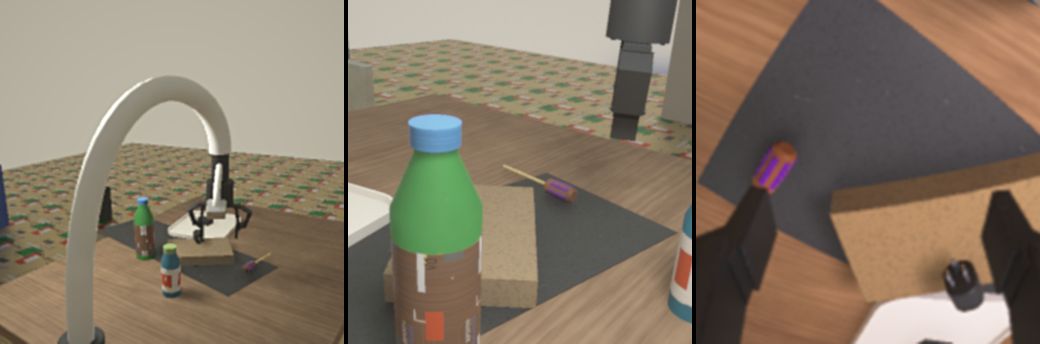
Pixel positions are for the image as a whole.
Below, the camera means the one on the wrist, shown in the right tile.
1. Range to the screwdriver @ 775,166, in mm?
236 mm.
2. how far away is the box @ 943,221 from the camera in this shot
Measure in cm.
It's about 25.4 cm away.
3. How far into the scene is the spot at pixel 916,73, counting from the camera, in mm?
213 mm or so.
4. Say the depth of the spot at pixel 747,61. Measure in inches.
Estimated at 8.3 in.
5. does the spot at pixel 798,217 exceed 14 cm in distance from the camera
Yes
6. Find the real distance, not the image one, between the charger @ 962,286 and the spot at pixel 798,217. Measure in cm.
Close to 14.6 cm.
